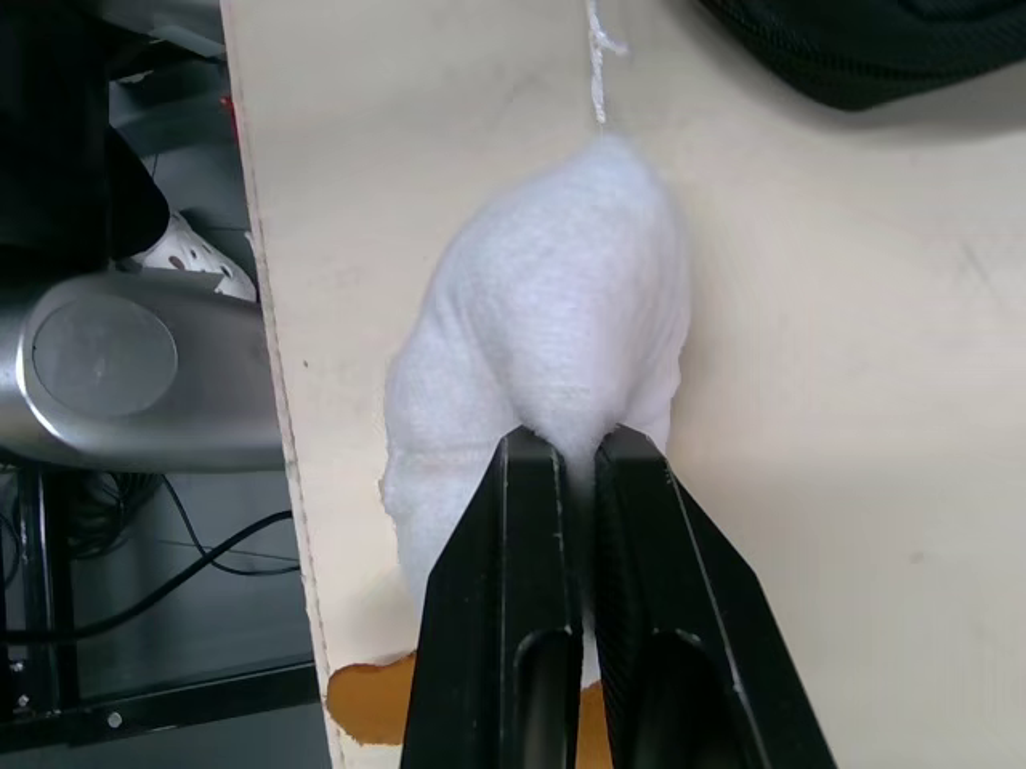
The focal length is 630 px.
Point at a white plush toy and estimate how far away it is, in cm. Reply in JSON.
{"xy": [550, 329], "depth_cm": 8.6}
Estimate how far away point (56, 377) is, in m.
0.261
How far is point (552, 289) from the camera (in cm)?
8.9
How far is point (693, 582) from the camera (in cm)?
6.4
